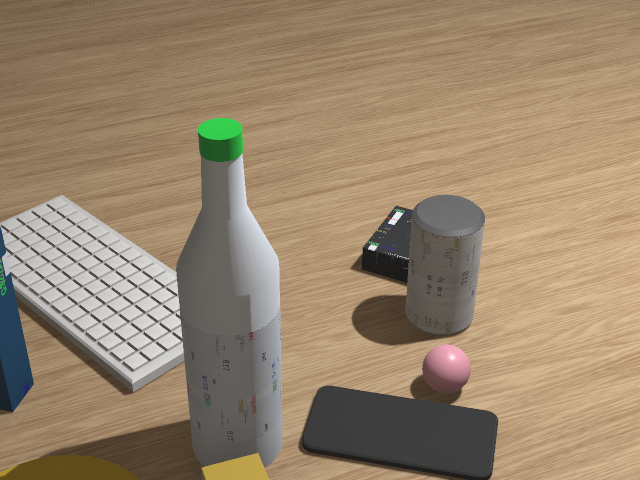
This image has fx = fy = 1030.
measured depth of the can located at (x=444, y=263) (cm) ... 92.8
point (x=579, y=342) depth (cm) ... 97.5
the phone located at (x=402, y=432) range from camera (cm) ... 86.8
